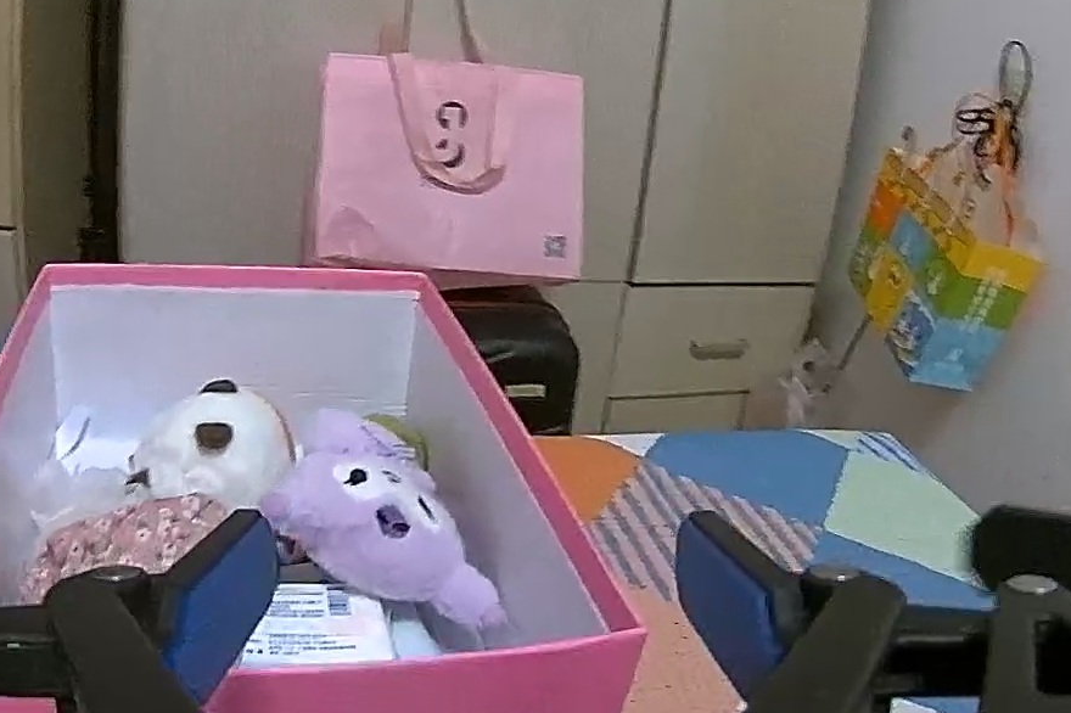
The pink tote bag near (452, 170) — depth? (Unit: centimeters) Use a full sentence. The pink tote bag near (452, 170) sits 104.5 centimeters from the camera.
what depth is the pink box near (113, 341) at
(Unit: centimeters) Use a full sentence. The pink box near (113, 341) has a depth from the camera of 45.2 centimeters.
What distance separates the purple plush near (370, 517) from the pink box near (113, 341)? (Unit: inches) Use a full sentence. The actual distance between the purple plush near (370, 517) and the pink box near (113, 341) is close to 7.9 inches.
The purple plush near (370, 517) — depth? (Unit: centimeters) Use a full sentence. From where the picture was taken, the purple plush near (370, 517) is about 33.4 centimeters away.
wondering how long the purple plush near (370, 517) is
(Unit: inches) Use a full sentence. End to end, the purple plush near (370, 517) spans about 4.1 inches.
